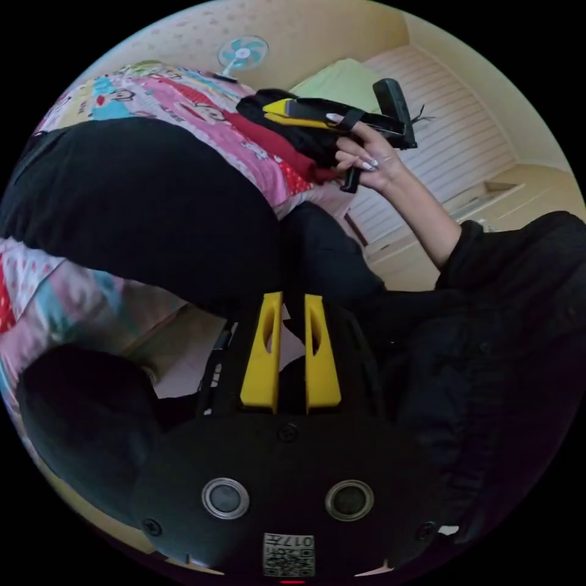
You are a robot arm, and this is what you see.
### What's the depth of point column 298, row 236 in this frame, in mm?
Looks like 393 mm.

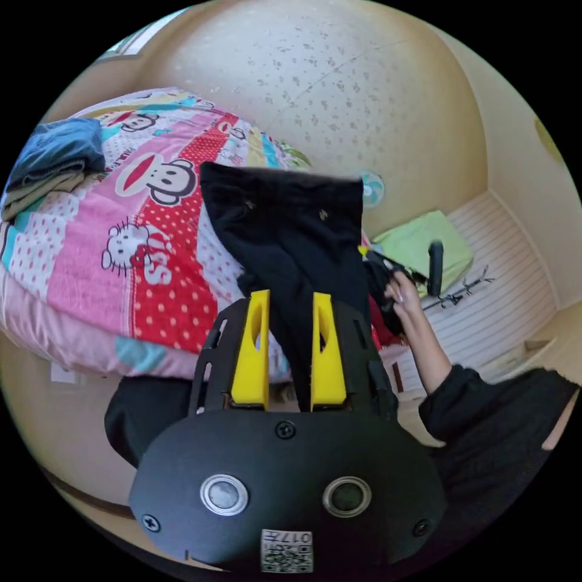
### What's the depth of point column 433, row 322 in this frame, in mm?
Looks like 1719 mm.

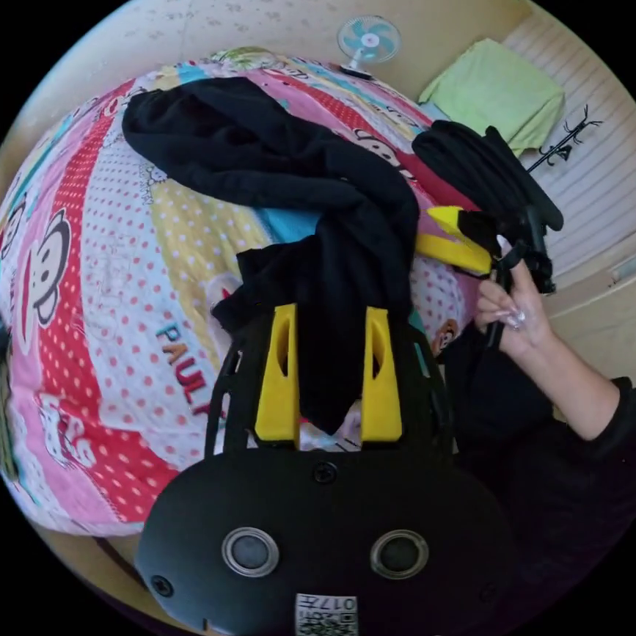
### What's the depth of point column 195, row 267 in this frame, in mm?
Looks like 173 mm.

